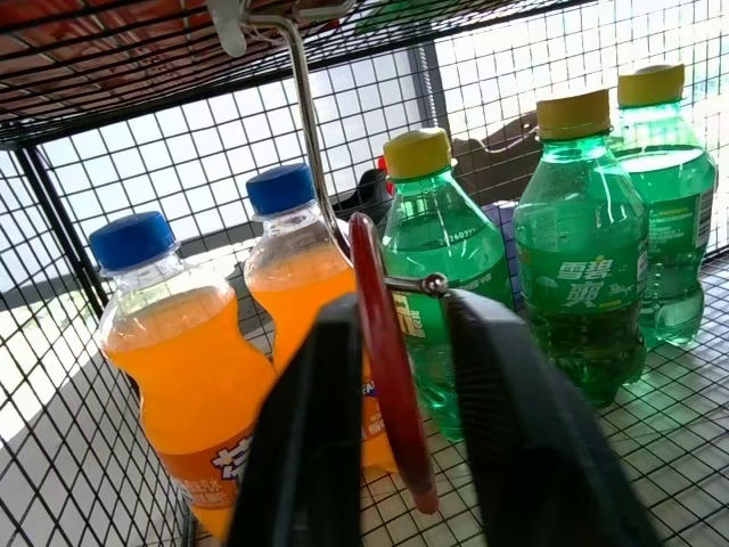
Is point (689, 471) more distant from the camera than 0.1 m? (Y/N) Y
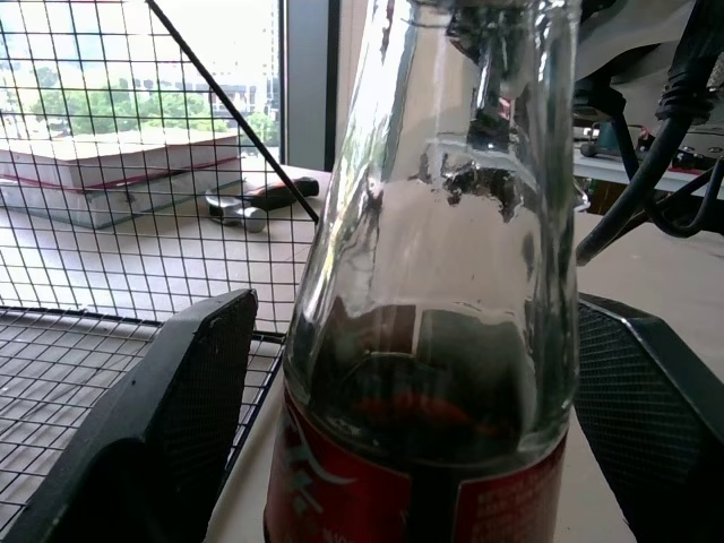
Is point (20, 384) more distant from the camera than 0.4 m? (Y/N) N
